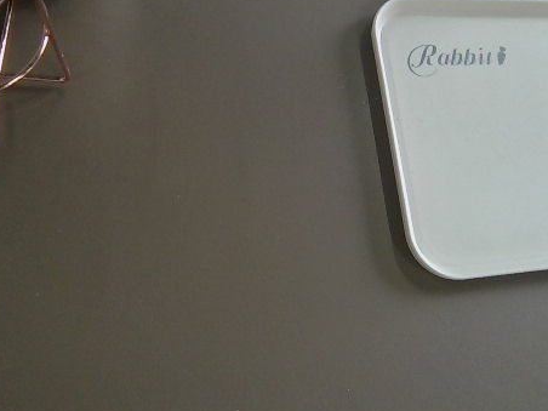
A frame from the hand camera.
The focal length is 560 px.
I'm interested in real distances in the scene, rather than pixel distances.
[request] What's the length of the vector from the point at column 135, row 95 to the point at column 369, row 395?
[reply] 251 millimetres
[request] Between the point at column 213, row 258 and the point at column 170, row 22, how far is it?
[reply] 172 millimetres
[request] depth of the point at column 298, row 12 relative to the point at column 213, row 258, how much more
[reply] 60 millimetres
